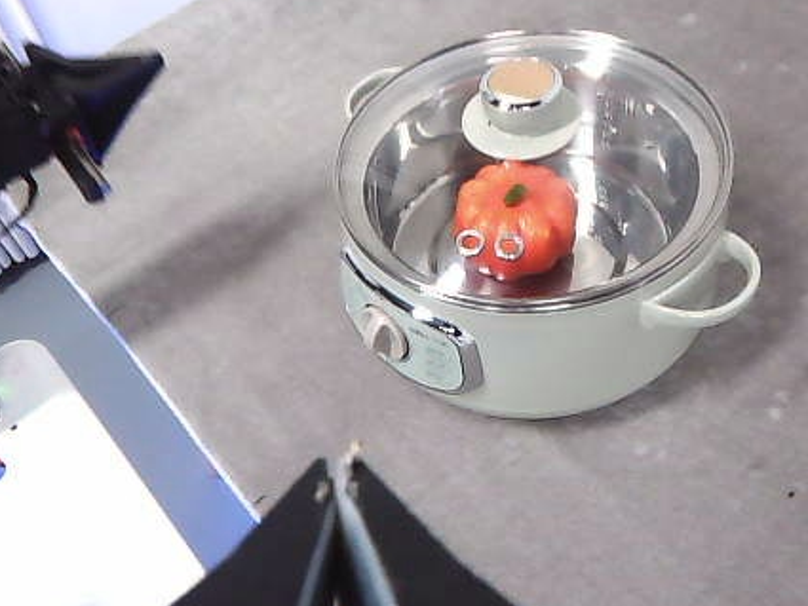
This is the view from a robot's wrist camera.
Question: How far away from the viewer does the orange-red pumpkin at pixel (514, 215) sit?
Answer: 0.547 m

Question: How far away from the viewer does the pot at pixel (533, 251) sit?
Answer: 0.549 m

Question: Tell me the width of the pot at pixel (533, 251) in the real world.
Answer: 0.237 m

